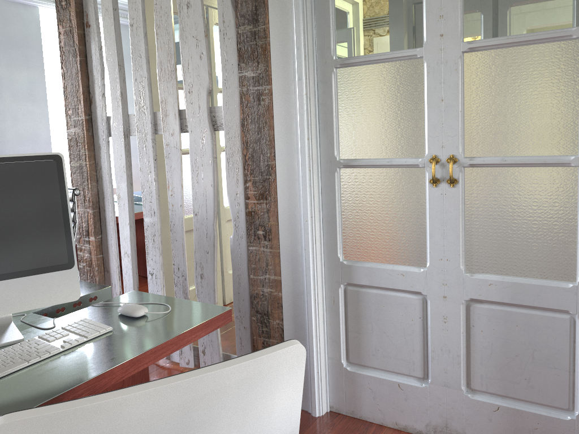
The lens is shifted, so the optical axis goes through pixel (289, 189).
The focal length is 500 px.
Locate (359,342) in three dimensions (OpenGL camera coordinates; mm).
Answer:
(299, -659, -2145)

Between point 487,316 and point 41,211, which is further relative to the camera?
point 487,316

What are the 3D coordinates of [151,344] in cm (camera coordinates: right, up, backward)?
(-34, -39, -124)

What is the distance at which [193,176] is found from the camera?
2.52 meters

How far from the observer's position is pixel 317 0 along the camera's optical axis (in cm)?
206

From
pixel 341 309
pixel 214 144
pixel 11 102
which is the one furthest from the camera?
pixel 11 102

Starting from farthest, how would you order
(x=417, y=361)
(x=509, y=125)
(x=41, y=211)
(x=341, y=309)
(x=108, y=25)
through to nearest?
(x=108, y=25)
(x=341, y=309)
(x=417, y=361)
(x=509, y=125)
(x=41, y=211)

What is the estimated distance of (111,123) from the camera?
280 cm

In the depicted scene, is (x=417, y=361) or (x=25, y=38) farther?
(x=25, y=38)

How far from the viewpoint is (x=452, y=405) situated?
195 centimetres

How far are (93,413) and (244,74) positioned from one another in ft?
5.90

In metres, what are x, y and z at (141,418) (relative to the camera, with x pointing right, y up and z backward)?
(-0.19, -0.30, -0.66)

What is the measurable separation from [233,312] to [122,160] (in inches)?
56.0

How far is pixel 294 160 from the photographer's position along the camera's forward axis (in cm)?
215

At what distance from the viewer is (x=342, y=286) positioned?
7.09ft

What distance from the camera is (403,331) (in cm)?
203

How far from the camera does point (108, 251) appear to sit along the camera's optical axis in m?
2.93

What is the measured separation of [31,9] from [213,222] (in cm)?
437

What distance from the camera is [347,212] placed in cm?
211

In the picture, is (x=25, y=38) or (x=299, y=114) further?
(x=25, y=38)

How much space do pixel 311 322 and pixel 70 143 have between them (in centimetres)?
179

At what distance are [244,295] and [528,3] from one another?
67.1 inches

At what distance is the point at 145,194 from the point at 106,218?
37 centimetres
